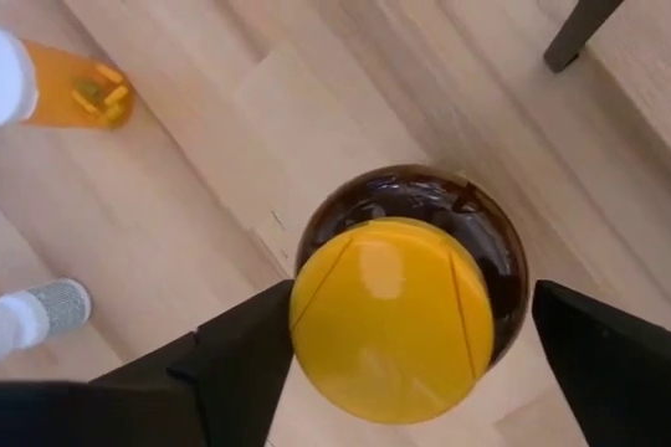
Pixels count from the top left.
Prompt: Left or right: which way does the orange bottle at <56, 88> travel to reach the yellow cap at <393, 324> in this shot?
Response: right

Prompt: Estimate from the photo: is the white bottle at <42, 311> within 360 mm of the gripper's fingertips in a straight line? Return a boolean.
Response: true

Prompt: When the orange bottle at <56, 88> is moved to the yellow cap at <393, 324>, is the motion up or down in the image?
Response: down

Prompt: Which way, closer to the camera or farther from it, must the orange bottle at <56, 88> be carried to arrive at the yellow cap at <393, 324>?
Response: closer

